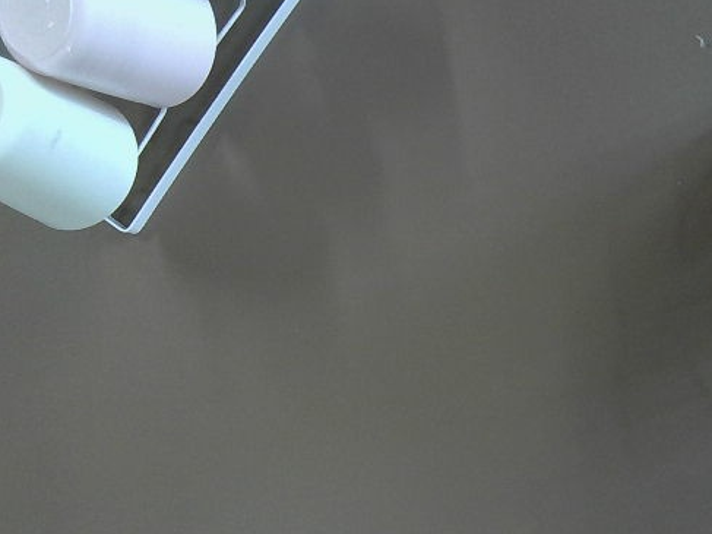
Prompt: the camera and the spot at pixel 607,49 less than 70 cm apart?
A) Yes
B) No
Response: A)

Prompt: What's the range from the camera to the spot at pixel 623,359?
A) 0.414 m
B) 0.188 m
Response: A)

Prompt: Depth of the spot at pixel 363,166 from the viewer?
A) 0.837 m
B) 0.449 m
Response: B)

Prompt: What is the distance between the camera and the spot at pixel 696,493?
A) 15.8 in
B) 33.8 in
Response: A)

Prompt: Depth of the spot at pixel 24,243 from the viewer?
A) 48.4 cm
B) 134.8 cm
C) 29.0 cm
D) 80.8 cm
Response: A)

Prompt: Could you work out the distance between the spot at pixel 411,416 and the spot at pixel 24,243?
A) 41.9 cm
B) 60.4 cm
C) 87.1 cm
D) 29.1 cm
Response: D)

